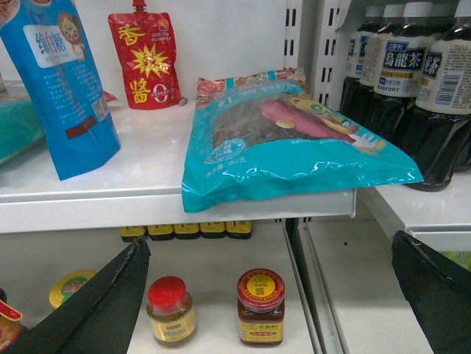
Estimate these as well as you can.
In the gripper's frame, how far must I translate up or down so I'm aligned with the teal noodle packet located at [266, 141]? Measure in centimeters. down by 3.8 cm
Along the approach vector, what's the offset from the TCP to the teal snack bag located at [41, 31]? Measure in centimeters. about 21.8 cm
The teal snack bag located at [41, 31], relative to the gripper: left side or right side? left
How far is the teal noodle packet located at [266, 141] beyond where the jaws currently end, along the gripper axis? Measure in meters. about 0.184 m
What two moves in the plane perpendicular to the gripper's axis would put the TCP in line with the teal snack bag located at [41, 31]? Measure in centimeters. left by 18.4 cm; up by 5.4 cm
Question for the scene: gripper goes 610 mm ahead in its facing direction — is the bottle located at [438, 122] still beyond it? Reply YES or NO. NO
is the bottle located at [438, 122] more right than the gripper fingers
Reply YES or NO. YES
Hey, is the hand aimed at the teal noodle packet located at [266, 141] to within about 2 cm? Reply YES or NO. NO
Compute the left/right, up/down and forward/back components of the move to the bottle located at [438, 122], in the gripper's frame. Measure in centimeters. right by 22.0 cm; down by 4.1 cm; forward by 25.0 cm
